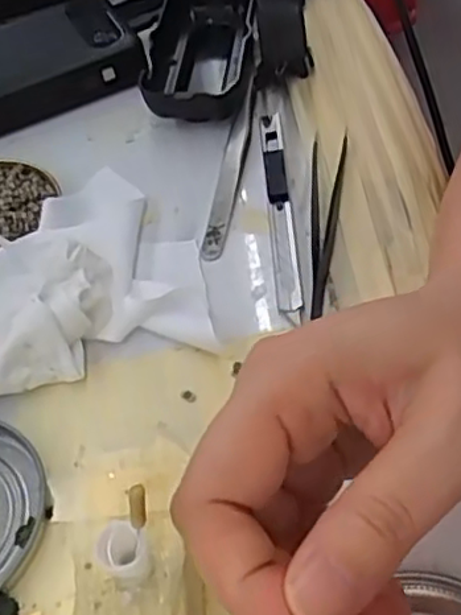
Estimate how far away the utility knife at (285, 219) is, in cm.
35.1
